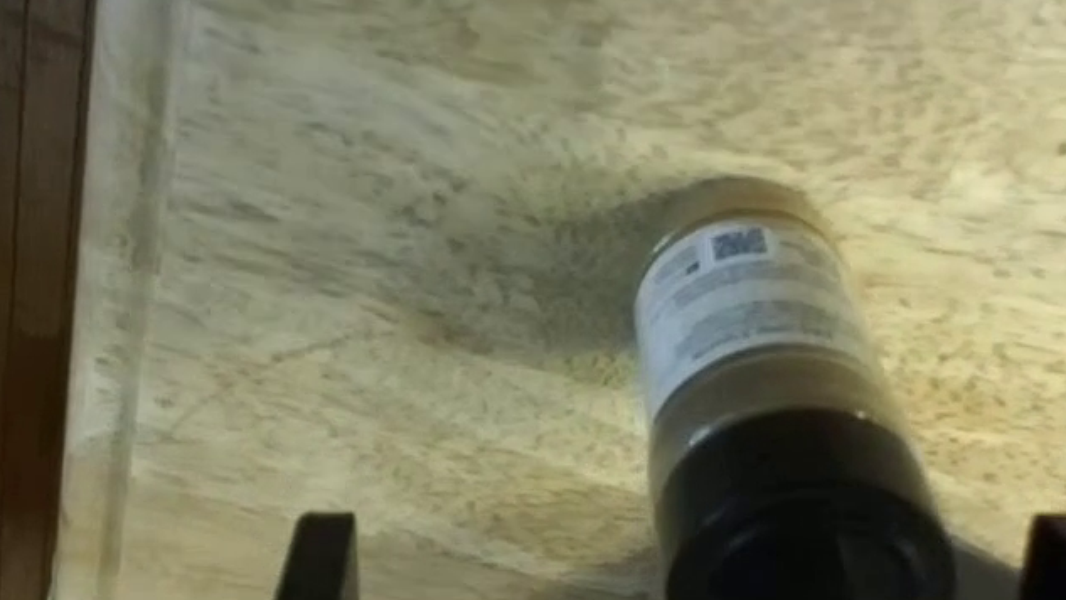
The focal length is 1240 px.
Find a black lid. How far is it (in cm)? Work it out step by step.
Location: (809, 557)
Opposite edges: (668, 564), (942, 530)
Apparent size = sqrt((942 - 668)^2 + (564 - 530)^2) = 276 px
Actual size: about 4.0 cm
Distance = focal length * actual size / apparent size = 1240 * 4.0 / 276 = 18.0 cm
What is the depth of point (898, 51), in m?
0.236
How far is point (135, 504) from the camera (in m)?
0.315
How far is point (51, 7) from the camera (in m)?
1.099
